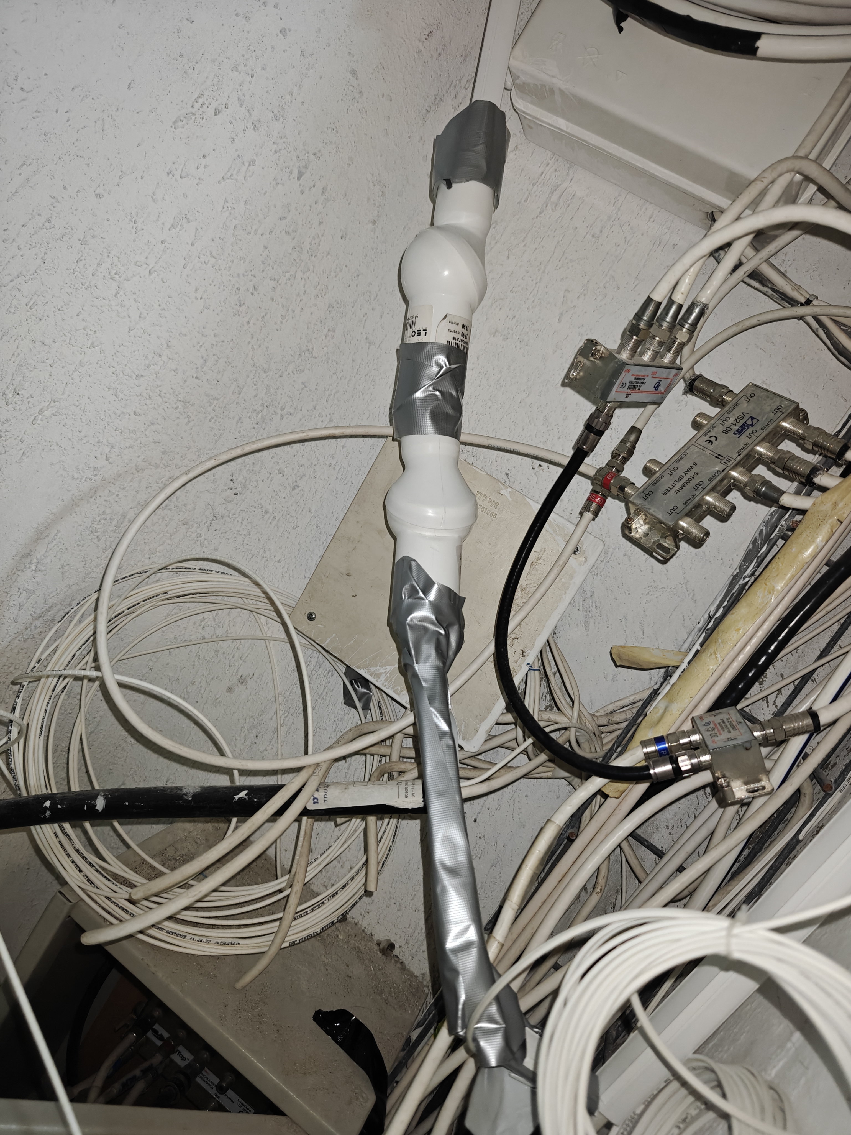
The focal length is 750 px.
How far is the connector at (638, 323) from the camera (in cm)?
41.0
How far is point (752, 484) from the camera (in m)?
0.45
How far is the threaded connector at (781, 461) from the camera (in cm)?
45.3
